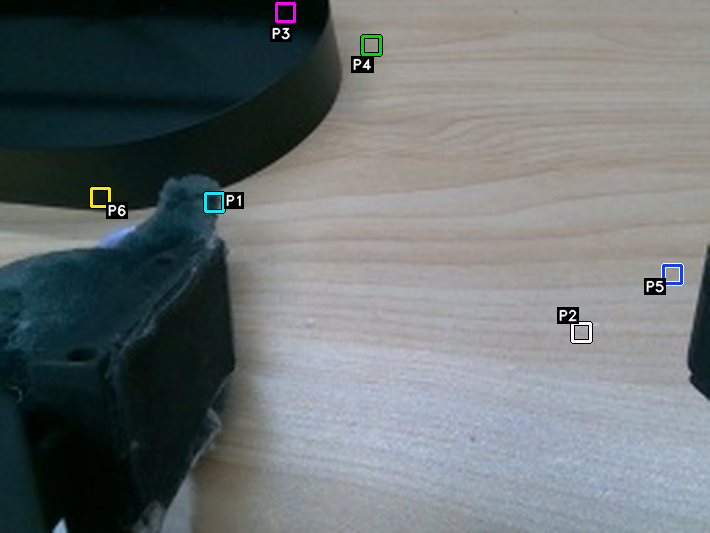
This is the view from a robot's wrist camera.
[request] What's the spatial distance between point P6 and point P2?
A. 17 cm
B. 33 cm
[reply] A. 17 cm
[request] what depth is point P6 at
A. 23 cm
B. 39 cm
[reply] A. 23 cm
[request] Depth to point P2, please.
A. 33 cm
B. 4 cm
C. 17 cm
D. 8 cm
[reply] C. 17 cm
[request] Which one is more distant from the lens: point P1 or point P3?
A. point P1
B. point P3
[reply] B. point P3
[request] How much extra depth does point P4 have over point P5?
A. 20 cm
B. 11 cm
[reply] B. 11 cm
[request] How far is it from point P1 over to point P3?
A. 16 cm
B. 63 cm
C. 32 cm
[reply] A. 16 cm
